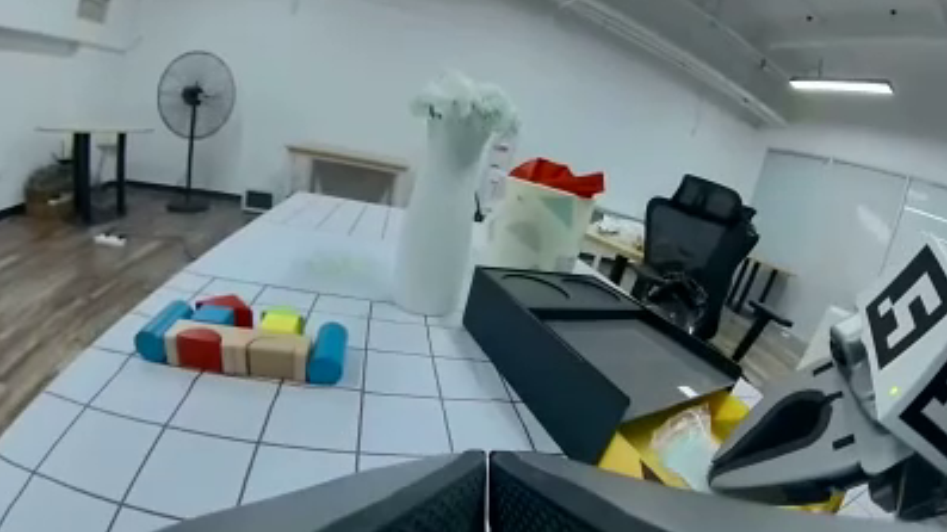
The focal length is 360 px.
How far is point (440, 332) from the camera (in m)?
0.42
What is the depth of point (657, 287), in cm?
148.2
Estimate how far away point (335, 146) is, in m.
3.29
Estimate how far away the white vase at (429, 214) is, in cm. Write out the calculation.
Physical size ≈ 7.9 cm
Endpoints: (406, 211), (470, 220)
Size in pixels = √((470 - 406)² + (220 - 211)²) = 65 px
Depth = focal length × physical size / size in pixels = 360 × 7.9 / 65 = 43.8 cm
